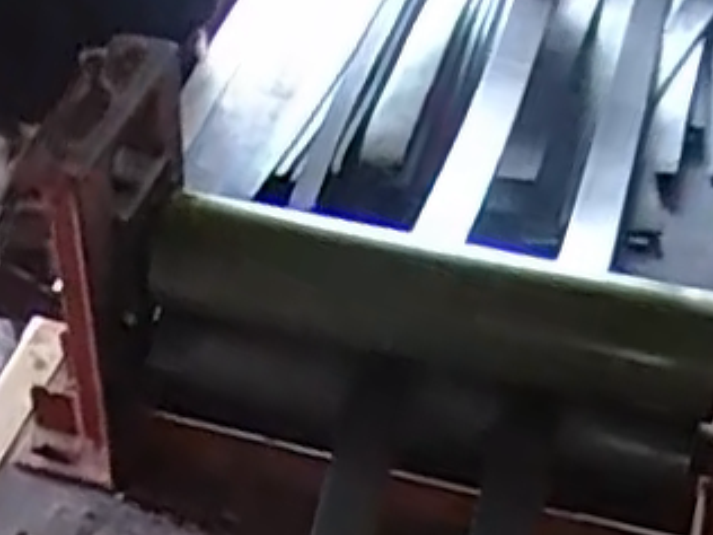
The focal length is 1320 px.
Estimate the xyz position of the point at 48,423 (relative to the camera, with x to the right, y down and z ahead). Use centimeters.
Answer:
(-19.7, 9.9, 82.8)

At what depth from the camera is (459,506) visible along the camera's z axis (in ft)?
2.544

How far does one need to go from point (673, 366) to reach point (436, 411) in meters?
0.132

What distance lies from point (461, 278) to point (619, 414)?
115 millimetres

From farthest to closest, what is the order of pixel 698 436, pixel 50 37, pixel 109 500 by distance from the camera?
pixel 50 37 > pixel 109 500 > pixel 698 436

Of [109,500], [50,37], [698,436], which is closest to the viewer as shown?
[698,436]

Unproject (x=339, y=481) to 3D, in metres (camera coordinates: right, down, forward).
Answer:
(-0.011, 0.129, 0.791)

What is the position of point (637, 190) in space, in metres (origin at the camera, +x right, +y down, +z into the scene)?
(0.227, -0.062, 1.090)

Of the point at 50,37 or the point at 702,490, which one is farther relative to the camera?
the point at 50,37

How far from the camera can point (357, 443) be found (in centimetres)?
77.8

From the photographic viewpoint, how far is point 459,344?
719 mm

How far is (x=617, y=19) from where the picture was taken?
4.031 ft

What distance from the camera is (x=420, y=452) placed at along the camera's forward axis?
0.766 metres

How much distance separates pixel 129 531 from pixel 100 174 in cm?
22.3

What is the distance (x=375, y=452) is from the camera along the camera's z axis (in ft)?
2.545

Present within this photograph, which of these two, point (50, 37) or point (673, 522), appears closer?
point (673, 522)

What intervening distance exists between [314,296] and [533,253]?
4.83 inches

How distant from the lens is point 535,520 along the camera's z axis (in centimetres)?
76.7

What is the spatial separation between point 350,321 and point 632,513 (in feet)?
0.625

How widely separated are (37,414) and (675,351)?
15.58 inches

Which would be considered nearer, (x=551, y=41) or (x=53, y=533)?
(x=53, y=533)

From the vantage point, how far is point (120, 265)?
0.739 metres

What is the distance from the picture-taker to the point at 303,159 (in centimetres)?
107.3
